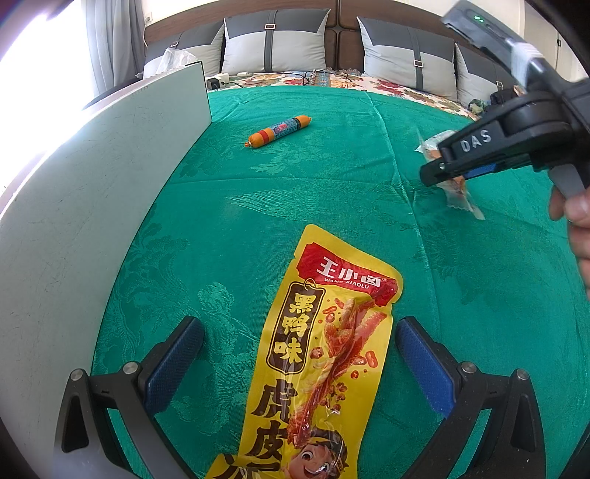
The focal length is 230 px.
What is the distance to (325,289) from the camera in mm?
111

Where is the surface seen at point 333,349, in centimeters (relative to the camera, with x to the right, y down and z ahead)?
(1.5, 4.1, 9.1)

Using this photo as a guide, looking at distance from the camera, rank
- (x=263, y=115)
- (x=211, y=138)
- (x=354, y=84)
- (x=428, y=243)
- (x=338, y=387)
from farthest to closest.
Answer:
(x=354, y=84) → (x=263, y=115) → (x=211, y=138) → (x=428, y=243) → (x=338, y=387)

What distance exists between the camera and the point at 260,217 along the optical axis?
0.517 ft

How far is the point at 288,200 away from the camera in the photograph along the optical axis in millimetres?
167

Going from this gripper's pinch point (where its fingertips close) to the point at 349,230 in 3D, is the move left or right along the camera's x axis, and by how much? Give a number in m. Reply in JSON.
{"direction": "right", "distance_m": 0.035}

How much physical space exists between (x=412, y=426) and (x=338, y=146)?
0.247 m

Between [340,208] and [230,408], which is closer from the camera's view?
[230,408]

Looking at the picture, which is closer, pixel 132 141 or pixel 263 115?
pixel 132 141

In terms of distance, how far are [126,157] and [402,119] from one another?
14.50 inches

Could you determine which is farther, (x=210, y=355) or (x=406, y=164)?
(x=406, y=164)

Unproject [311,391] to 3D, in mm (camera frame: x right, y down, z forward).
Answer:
(6, 57, 81)

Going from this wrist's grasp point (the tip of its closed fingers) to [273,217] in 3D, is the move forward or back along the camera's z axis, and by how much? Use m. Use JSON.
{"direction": "forward", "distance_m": 0.027}

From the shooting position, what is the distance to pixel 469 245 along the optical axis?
0.142 metres

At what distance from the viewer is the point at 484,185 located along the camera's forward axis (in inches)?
7.76

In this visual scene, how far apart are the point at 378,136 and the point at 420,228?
6.14 inches

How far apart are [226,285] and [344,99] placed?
388 mm

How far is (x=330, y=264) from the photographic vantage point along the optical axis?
121 mm

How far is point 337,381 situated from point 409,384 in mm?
41

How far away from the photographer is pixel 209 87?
0.704 m

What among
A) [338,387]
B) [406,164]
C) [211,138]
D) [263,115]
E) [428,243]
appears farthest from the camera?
[263,115]

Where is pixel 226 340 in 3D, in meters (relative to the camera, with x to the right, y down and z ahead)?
(-0.037, 0.045, 0.108)

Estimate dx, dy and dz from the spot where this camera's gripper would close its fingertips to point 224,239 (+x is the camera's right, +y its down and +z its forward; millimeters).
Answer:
(-49, -44, 16)

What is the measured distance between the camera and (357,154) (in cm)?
21.1

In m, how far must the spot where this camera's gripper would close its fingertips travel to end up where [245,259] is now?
0.045

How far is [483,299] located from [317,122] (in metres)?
0.270

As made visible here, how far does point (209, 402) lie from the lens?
87 millimetres
